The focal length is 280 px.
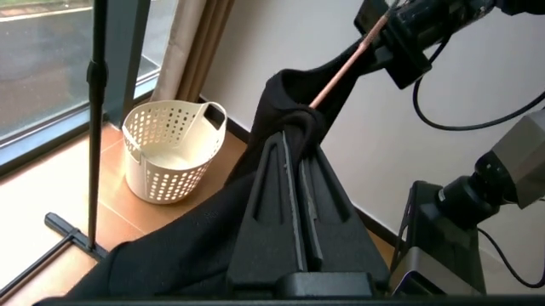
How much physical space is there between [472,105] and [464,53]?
0.717ft

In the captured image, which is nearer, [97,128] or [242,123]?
[97,128]

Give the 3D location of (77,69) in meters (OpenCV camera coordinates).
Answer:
(-0.772, -0.336, 1.091)

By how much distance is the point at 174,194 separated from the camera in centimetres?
113.7

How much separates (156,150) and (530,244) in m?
1.780

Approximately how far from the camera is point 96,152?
615mm

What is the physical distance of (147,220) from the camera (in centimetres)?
112.2

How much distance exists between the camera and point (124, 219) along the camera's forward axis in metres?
1.086

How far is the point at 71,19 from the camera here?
905 millimetres

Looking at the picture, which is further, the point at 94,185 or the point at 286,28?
the point at 286,28

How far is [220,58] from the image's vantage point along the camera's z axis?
136.8cm

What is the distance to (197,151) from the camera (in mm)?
1236

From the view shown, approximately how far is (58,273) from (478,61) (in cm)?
165.4

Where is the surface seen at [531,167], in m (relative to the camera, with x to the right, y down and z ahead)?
(0.394, 0.021, 0.409)

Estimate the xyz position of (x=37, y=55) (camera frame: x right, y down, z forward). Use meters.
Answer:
(-0.773, -0.325, 0.907)

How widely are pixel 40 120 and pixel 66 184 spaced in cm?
28.8

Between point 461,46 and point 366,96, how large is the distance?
0.385m

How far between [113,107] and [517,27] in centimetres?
162.4

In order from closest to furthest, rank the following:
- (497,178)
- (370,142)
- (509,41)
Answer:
(497,178)
(509,41)
(370,142)

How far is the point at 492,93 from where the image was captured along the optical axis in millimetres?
1056

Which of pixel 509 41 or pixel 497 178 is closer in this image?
pixel 497 178

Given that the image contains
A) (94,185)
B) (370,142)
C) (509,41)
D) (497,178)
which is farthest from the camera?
(370,142)

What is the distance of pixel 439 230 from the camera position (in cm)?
50.0
